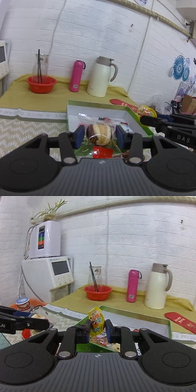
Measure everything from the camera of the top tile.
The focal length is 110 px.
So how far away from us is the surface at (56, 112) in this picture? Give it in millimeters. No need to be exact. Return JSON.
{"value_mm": 442}
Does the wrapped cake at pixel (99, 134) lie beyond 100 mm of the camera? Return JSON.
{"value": true}
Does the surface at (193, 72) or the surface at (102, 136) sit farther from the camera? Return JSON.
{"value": "surface at (193, 72)"}
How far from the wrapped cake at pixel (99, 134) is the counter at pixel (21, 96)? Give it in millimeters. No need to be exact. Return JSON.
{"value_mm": 508}
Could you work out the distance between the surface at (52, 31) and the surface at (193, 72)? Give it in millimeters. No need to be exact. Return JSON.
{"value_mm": 1908}
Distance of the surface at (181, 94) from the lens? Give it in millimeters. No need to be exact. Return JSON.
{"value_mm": 1306}
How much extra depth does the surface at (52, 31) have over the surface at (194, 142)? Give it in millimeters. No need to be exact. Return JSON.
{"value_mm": 479}
